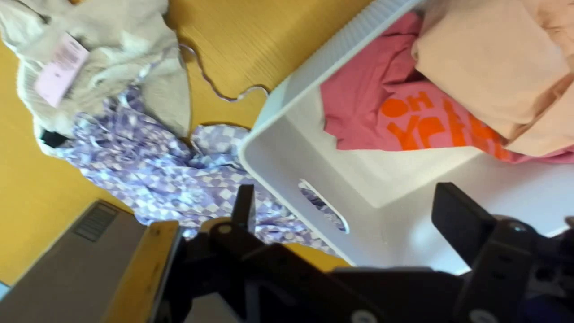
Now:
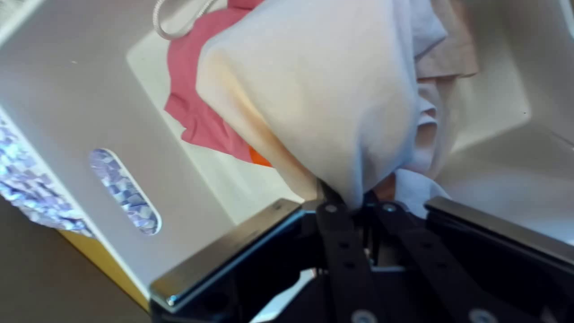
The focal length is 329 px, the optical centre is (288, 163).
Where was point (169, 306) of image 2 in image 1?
on the gripper
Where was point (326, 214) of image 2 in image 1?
on the gripper
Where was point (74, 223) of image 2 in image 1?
hidden
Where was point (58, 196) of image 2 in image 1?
hidden
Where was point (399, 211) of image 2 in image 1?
on the gripper
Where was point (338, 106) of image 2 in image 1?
out of view
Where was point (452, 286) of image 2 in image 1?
on the gripper
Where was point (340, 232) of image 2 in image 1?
on the gripper
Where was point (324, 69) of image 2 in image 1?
out of view
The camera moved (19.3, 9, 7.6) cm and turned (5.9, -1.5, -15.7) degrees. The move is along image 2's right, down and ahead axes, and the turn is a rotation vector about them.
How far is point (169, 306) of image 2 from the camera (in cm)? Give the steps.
Match in image 1: it moves with the camera, so can't triangulate
Depth by eye ≈ 7.8 cm
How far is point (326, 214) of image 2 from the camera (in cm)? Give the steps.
Match in image 1: it moves with the camera, so can't triangulate
Depth by eye ≈ 11.9 cm
